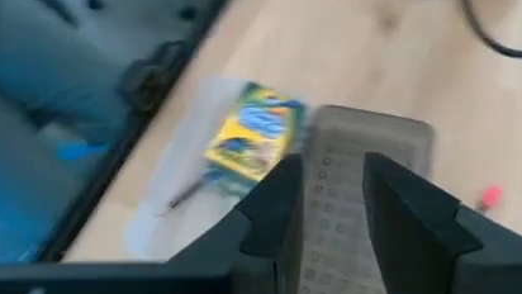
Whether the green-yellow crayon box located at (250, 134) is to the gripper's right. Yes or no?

No.

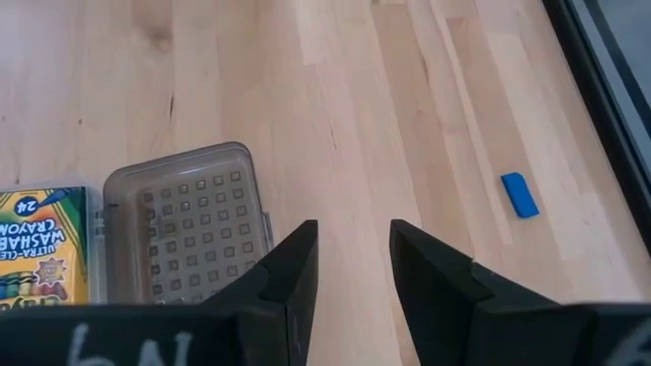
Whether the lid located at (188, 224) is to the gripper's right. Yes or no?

No.

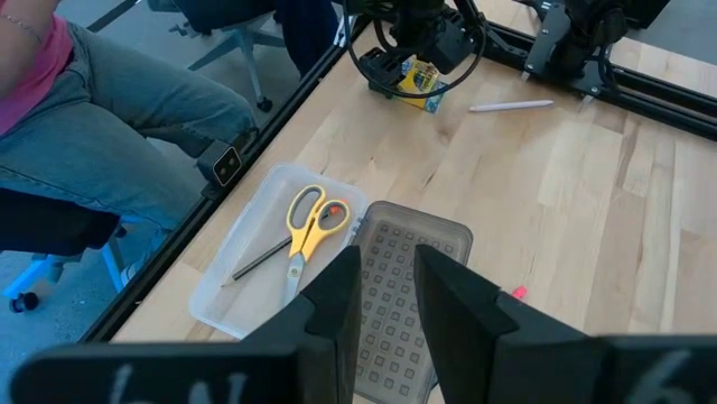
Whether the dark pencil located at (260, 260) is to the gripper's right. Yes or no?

No.

